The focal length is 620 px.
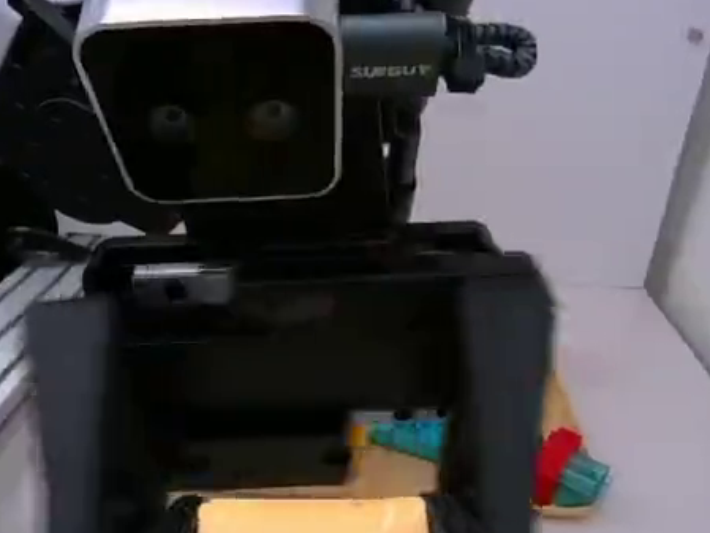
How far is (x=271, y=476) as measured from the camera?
163mm

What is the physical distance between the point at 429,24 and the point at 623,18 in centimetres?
69.0

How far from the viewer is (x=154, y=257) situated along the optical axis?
149mm

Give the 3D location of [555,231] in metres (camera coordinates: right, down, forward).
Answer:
(0.254, -0.043, 0.808)

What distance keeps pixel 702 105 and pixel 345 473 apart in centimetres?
74.2

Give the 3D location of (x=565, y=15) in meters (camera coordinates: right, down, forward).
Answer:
(0.227, -0.272, 0.701)

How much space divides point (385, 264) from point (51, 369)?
0.239ft

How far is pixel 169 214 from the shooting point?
220 mm

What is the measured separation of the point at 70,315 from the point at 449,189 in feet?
2.28

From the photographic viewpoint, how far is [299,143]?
0.12 meters

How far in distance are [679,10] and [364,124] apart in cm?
70.9

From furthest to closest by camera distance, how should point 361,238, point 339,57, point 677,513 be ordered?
point 677,513
point 361,238
point 339,57

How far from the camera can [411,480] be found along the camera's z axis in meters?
0.50

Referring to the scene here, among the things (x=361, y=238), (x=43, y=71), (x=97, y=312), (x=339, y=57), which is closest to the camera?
(x=339, y=57)

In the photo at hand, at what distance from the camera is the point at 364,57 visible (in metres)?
0.11

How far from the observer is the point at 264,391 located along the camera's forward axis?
0.15 meters

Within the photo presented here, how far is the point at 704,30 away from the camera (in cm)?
70.5

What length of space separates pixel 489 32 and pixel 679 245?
0.78 meters

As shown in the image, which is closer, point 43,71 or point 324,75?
point 324,75

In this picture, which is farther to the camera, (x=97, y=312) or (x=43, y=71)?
(x=43, y=71)

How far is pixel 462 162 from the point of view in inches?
30.42

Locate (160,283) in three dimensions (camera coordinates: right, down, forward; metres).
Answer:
(-0.045, 0.004, 0.140)

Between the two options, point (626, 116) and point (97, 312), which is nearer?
point (97, 312)
